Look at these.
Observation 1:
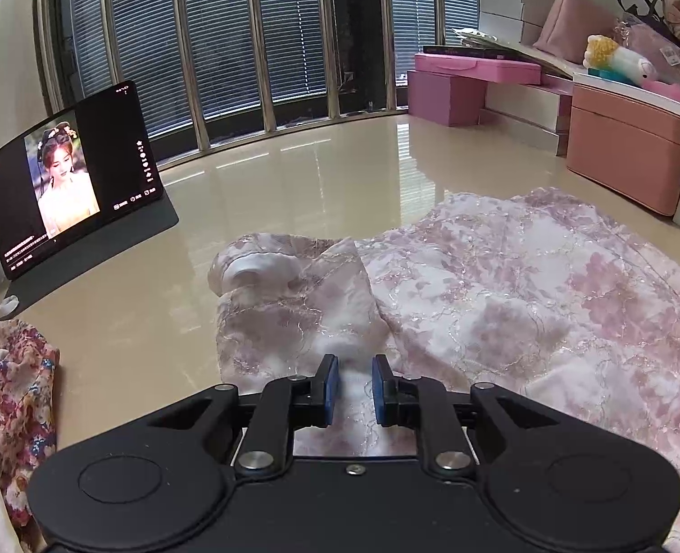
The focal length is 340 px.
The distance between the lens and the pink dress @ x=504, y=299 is 16 cm.
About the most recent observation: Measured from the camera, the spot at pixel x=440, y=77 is 53 cm away.
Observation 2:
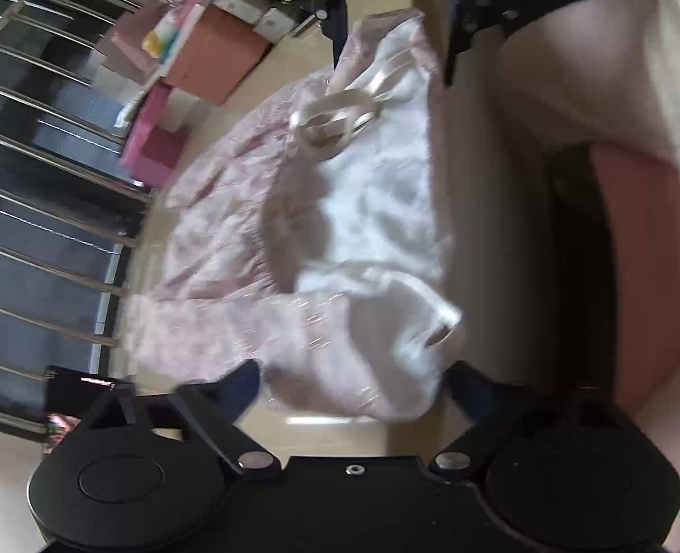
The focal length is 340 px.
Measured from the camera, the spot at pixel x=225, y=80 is 49 cm away.
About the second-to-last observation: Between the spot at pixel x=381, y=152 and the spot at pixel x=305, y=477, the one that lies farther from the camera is the spot at pixel x=381, y=152.
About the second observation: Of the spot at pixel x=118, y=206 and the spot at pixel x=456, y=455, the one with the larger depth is the spot at pixel x=118, y=206.
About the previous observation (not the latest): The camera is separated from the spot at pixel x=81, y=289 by 27 cm.
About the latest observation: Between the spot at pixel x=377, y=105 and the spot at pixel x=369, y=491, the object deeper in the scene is the spot at pixel x=377, y=105.
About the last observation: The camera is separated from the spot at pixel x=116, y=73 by 58 cm.
